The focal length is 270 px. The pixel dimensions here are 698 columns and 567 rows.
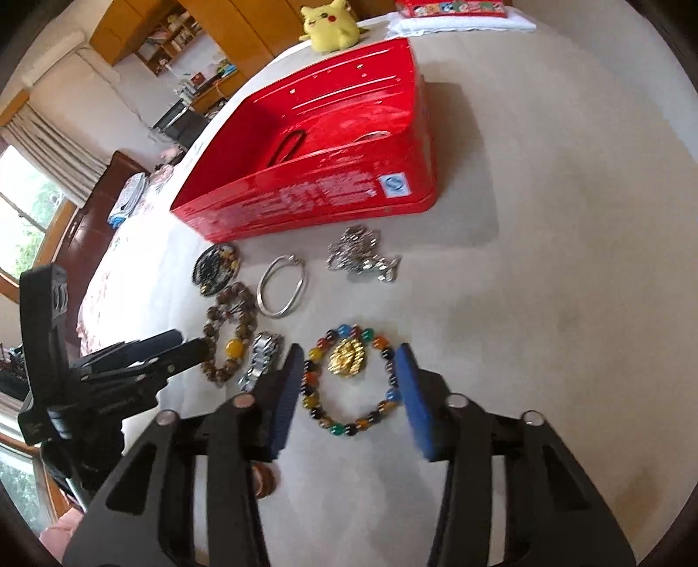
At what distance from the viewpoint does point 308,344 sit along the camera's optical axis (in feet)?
0.565

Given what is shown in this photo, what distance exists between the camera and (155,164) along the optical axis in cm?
205.4

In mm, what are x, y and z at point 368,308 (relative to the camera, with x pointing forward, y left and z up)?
(165, -11, -13)

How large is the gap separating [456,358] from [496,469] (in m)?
0.067

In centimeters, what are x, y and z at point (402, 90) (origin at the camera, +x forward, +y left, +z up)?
(26.2, -6.5, 24.2)

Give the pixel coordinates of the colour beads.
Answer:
(349,384)

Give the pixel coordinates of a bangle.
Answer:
[374, 136]

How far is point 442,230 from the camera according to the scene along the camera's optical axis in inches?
6.52

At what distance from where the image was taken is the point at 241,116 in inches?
11.91

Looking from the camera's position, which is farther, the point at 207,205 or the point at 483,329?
the point at 207,205

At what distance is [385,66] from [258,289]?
0.301 m

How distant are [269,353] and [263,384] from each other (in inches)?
3.49

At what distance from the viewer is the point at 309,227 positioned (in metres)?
0.218

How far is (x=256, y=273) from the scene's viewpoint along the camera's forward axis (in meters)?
0.223

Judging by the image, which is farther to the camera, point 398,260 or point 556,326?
point 398,260

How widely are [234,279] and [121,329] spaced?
31.0 cm

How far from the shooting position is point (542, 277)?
0.413 feet

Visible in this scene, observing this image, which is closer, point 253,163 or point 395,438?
point 395,438

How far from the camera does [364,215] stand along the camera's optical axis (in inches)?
7.57
